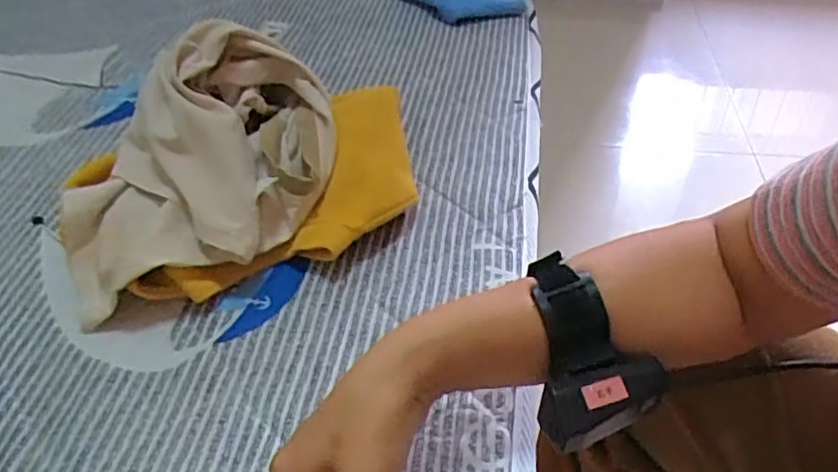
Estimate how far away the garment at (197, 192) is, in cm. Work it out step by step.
Endpoints: (282, 49), (86, 329)
Actual size ≈ 24.9 cm
Size in the image = √((282 − 86)² + (329 − 49)²) = 342 px
Focal length ≈ 630 px
Distance = focal length × actual size / size in the image = 630 × 24.9 / 342 = 45.9 cm
